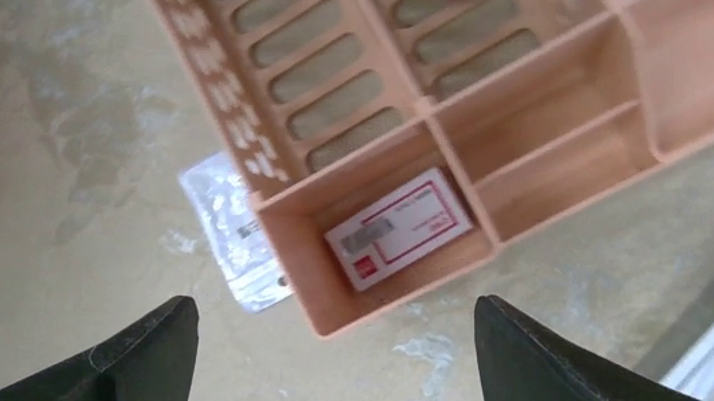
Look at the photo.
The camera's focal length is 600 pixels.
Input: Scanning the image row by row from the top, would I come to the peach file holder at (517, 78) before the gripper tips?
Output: Yes.
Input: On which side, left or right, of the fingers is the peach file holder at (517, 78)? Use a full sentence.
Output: The lateral correction needed for the peach file holder is to the right.
